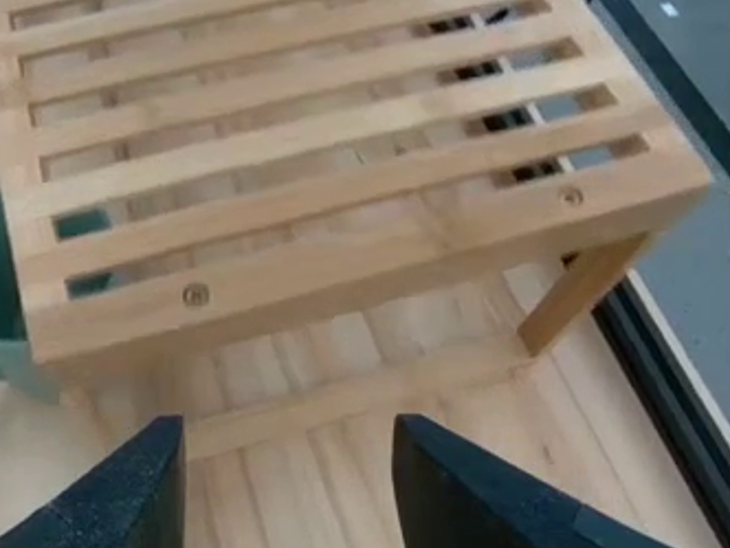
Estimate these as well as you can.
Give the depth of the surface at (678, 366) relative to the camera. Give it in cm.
42.7 centimetres
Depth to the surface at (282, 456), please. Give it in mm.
379 millimetres
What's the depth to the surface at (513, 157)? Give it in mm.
287 millimetres
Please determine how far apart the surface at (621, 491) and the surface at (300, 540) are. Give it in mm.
173 millimetres
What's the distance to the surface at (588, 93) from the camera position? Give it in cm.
31.6 centimetres
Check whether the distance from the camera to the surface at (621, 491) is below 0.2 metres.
no
